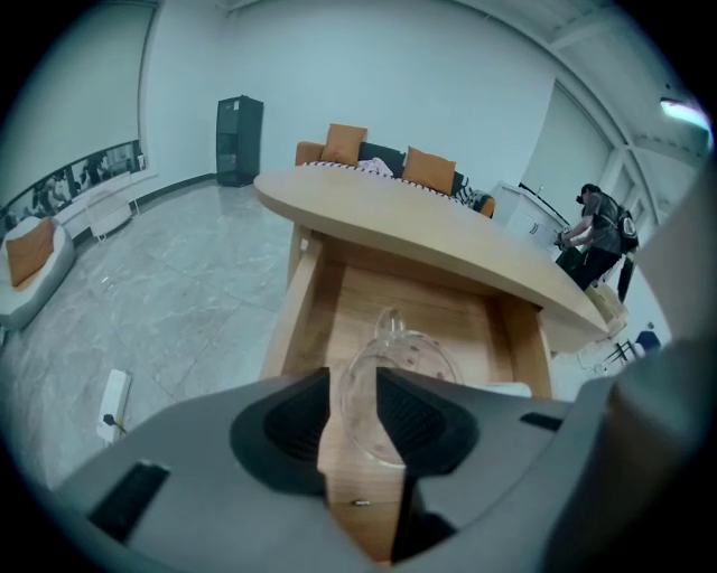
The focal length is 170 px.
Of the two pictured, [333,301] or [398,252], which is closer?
[398,252]

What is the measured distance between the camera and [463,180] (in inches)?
57.44

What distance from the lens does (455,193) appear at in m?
1.49

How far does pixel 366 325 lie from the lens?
20.1 cm

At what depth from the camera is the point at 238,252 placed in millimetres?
752

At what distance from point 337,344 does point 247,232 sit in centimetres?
104.9

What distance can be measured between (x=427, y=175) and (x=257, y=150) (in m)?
2.02

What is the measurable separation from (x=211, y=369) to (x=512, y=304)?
72.2 centimetres

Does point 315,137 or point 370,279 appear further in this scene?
point 315,137

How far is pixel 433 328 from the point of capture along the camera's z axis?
0.697 feet

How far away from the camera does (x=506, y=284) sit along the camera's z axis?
138 millimetres

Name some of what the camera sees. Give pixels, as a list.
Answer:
- dark cabinet [238, 139]

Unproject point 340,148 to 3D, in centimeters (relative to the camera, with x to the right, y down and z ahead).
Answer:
(-15.3, -130.7, 132.7)

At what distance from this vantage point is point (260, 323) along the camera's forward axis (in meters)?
0.51

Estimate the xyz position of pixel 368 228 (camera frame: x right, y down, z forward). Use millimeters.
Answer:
(9, -47, 132)

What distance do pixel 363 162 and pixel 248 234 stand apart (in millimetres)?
1272

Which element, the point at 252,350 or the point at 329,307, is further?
the point at 252,350

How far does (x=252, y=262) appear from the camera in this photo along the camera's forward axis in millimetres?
723
